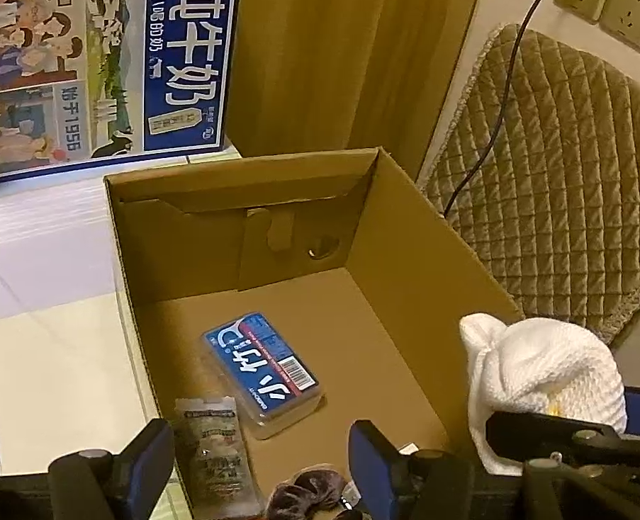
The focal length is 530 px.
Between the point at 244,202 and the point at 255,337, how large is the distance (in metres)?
0.098

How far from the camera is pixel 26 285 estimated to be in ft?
1.325

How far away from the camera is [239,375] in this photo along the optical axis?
0.348 metres

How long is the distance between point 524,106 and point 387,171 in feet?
1.411

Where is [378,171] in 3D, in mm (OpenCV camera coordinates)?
(47, -71, 418)

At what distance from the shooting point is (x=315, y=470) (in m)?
0.309

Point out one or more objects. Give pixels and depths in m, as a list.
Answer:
- blue card case [264, 374]: 0.353 m
- purple scrunchie [317, 512]: 0.284 m

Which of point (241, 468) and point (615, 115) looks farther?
point (615, 115)

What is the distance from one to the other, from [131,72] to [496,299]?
1.322ft

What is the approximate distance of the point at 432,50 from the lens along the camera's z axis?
82.9 centimetres

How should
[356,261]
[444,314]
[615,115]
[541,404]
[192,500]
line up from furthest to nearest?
1. [615,115]
2. [356,261]
3. [444,314]
4. [192,500]
5. [541,404]

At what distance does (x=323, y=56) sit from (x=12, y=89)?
1.417ft

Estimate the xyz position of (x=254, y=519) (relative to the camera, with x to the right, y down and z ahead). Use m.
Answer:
(-0.038, 0.157, 0.293)

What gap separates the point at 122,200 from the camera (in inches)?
13.24

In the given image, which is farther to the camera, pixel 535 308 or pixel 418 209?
pixel 535 308

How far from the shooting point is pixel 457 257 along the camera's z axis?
0.349 metres

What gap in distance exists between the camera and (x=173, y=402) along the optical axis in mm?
355

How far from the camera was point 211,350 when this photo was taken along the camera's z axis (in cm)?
36.3
